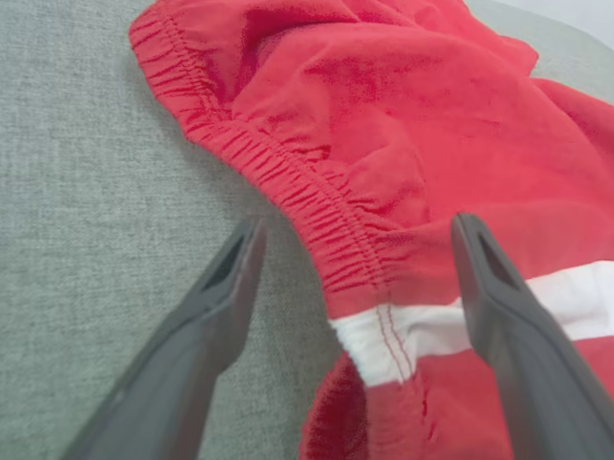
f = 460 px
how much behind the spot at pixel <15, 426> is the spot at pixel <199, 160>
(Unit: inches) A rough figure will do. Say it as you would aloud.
Two inches.

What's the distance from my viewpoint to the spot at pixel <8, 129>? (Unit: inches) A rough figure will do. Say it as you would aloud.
Six inches.

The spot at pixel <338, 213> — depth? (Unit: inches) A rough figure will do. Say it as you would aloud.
Five inches.

